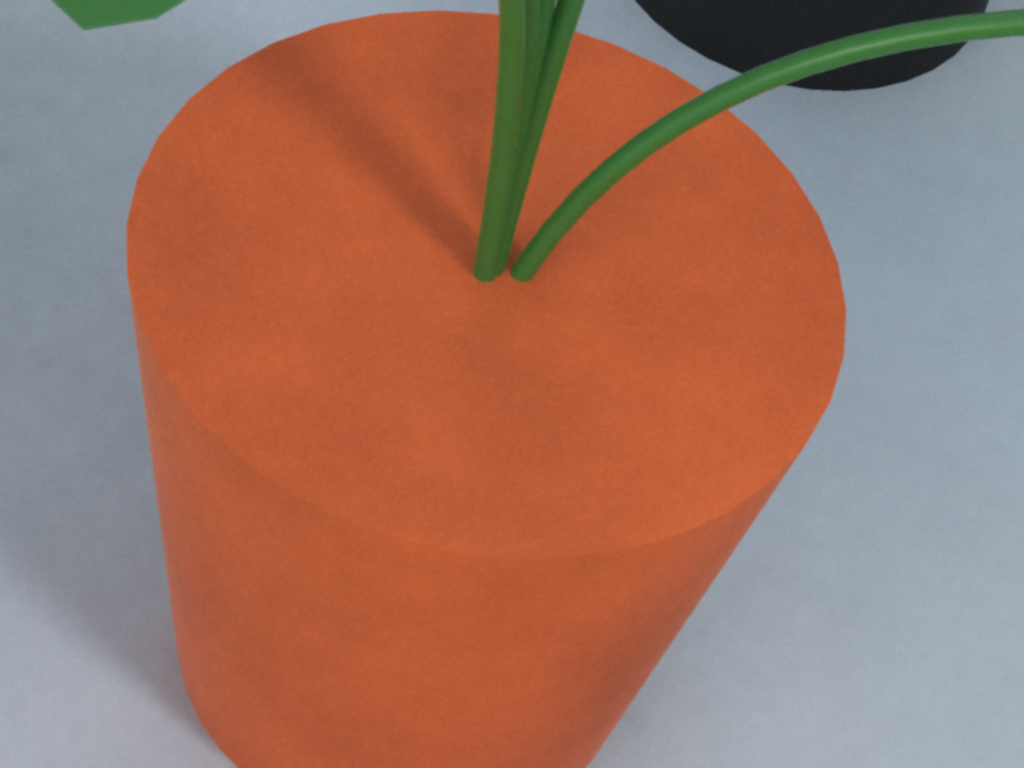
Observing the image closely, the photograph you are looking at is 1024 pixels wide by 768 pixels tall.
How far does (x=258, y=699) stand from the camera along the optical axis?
60.3cm

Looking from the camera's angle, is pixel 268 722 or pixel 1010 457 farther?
pixel 1010 457

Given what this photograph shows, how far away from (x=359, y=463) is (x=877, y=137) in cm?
24.9

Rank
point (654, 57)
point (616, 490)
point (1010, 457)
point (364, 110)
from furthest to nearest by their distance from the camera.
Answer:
1. point (654, 57)
2. point (1010, 457)
3. point (364, 110)
4. point (616, 490)

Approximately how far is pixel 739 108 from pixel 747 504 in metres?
0.219

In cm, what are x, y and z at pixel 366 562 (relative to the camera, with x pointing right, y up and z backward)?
(-2.2, -2.7, -54.6)

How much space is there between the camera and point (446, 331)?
1.853 feet

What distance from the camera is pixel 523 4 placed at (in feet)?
1.681

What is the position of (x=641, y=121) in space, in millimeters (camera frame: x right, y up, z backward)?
(22, 44, -602)

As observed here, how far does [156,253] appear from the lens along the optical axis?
0.565m

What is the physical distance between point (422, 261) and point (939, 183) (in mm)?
212

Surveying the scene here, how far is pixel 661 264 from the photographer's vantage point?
582 millimetres

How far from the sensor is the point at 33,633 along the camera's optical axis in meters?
0.644

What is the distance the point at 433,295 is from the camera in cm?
56.9

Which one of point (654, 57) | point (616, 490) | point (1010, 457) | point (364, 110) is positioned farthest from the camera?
point (654, 57)

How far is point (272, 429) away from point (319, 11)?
23.0 centimetres

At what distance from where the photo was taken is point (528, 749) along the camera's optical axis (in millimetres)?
604

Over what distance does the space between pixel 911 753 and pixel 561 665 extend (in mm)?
109

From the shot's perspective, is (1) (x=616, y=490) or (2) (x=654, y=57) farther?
(2) (x=654, y=57)

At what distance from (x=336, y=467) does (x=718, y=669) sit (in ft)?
0.469

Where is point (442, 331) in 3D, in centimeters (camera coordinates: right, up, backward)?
(-1.1, 0.8, -56.5)

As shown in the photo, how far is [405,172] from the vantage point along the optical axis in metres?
0.586
